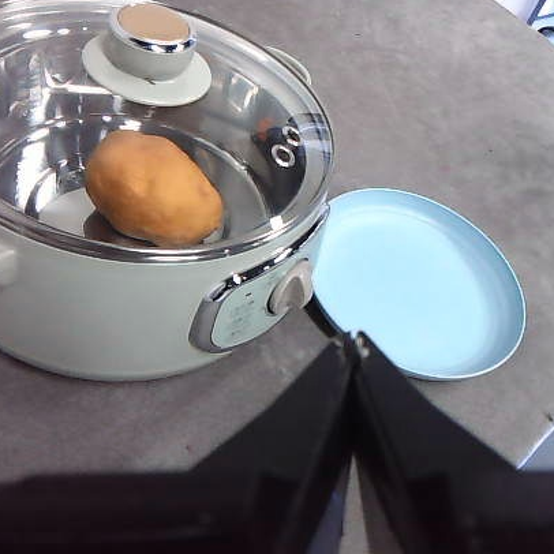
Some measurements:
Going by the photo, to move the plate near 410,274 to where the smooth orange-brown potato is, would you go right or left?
left
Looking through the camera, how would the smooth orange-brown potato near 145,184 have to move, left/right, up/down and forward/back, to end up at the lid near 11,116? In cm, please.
left by 9.7 / up by 4.7 / forward by 3.0
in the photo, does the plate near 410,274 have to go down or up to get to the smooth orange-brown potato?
up
